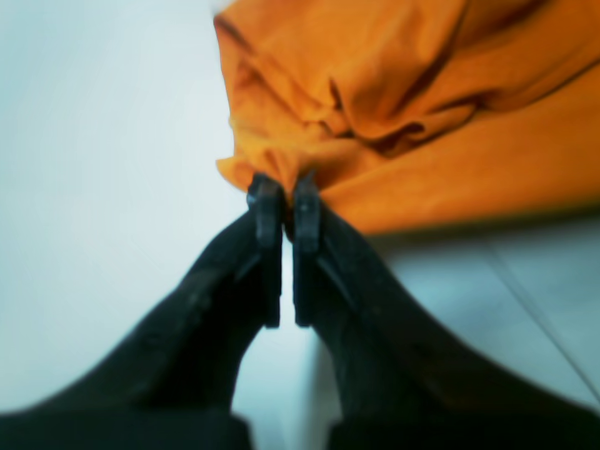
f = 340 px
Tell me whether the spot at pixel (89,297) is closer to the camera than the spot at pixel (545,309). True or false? False.
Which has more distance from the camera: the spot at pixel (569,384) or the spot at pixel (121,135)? spot at pixel (121,135)
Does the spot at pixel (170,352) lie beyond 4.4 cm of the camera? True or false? True.
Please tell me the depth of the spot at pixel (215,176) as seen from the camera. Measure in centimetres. 23.7
